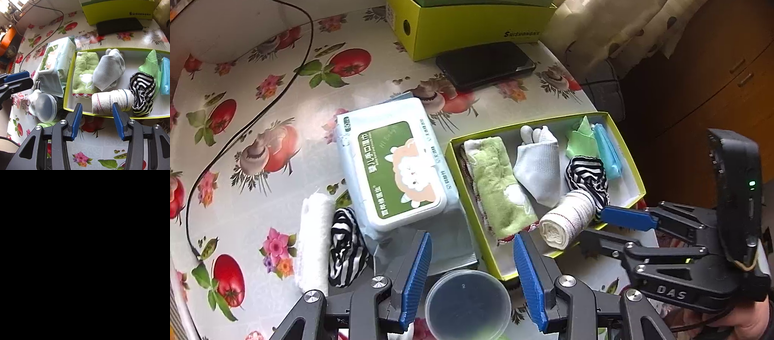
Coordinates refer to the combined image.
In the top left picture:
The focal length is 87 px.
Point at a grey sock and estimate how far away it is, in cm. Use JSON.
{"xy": [108, 72], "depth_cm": 16.2}
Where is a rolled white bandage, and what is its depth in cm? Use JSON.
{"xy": [111, 101], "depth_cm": 14.9}
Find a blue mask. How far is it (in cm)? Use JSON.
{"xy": [167, 77], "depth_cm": 14.1}
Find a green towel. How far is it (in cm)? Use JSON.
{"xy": [85, 71], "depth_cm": 19.4}
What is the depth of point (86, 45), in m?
0.27
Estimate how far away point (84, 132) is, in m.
0.19
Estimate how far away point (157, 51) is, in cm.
16.4
